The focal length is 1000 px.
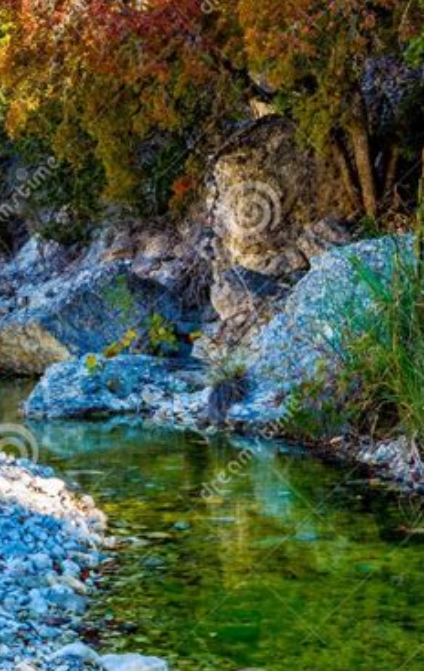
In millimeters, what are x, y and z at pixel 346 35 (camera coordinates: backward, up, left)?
(-11817, 3463, -1541)

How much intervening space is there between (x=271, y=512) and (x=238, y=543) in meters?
0.77

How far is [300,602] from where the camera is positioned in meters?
5.15

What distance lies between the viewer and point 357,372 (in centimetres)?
886

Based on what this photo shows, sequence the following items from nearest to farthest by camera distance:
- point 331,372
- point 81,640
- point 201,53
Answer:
point 81,640 → point 331,372 → point 201,53

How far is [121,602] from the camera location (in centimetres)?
514

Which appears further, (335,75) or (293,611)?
(335,75)

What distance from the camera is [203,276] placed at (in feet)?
52.8

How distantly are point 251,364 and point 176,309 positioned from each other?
203 inches

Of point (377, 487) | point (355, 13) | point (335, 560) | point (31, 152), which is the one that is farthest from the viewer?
point (31, 152)

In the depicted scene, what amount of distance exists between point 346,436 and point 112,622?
4.53m

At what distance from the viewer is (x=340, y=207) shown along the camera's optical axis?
46.7 ft

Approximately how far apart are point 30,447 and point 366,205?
237 inches

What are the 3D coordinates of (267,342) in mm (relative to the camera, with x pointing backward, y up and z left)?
(-11150, -82, -608)

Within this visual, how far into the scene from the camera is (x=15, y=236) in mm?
25969

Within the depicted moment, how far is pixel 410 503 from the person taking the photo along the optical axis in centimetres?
711

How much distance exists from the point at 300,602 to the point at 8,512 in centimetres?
208

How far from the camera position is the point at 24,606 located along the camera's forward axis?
4.86 metres

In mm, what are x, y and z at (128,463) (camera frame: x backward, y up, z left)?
(-8931, -1145, 745)

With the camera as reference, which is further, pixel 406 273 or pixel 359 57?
pixel 359 57

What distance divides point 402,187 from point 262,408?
495cm

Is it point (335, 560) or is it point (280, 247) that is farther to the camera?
point (280, 247)

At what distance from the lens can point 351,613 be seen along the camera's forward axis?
4980 mm
